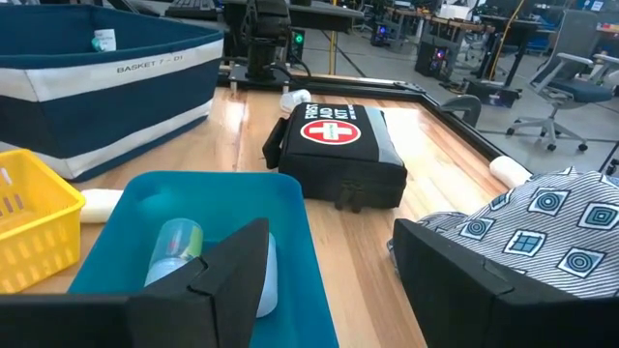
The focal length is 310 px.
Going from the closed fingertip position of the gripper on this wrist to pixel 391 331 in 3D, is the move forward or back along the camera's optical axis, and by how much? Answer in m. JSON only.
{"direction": "forward", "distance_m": 0.115}

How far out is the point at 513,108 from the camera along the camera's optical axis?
3.713 metres

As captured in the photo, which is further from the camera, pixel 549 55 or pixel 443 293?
pixel 549 55

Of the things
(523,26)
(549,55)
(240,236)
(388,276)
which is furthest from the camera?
(523,26)

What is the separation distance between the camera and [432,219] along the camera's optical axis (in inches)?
10.13

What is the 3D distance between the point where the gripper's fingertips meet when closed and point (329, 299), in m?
0.153

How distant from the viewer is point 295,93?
1.939 ft

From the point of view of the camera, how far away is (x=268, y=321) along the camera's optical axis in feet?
0.705

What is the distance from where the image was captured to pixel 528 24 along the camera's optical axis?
133.91 inches

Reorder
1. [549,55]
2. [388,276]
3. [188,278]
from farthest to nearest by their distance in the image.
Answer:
[549,55] > [388,276] > [188,278]

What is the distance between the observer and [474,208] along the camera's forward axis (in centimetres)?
37.2

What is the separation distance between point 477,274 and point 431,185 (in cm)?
36.3

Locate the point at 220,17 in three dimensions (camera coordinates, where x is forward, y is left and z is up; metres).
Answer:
(1.021, 0.279, 0.516)

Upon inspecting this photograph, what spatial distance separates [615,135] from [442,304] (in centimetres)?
440.4

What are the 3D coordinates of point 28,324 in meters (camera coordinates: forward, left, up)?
(0.035, 0.031, -0.017)

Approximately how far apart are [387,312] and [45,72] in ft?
1.083

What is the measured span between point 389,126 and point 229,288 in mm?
546

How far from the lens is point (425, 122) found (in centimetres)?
61.3

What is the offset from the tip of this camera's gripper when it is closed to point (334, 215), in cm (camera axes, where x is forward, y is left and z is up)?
(22.2, -1.9, -2.2)

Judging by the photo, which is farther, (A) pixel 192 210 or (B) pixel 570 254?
(A) pixel 192 210

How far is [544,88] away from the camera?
9.071 ft

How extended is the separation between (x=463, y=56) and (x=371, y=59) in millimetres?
1355

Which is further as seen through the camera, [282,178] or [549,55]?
[549,55]

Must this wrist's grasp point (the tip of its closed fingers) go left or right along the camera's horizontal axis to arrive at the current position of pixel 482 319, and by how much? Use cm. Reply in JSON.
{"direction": "right", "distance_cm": 2.5}

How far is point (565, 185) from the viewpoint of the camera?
0.653ft

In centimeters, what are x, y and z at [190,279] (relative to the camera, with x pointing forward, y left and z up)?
(6.2, 2.3, -2.1)

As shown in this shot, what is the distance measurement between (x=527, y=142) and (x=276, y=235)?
3.405 metres
